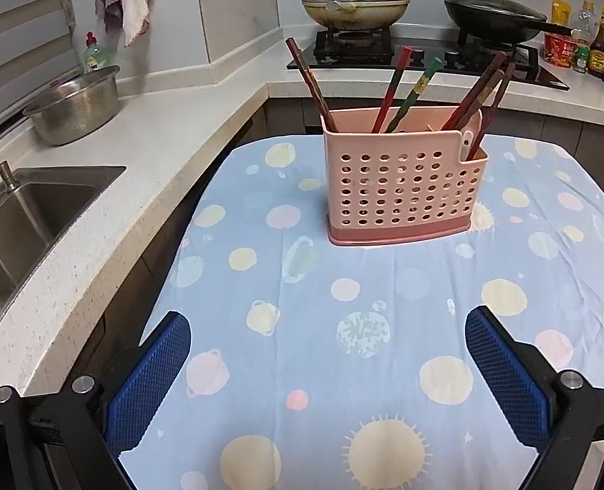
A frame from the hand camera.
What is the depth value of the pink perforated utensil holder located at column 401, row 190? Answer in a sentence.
The estimated depth of the pink perforated utensil holder located at column 401, row 190 from the camera is 345 mm.
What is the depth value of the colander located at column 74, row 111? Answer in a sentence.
The estimated depth of the colander located at column 74, row 111 from the camera is 576 mm.
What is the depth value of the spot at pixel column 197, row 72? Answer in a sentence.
The estimated depth of the spot at pixel column 197, row 72 from the camera is 724 mm.
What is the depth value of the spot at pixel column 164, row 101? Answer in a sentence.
The estimated depth of the spot at pixel column 164, row 101 from the camera is 704 mm.
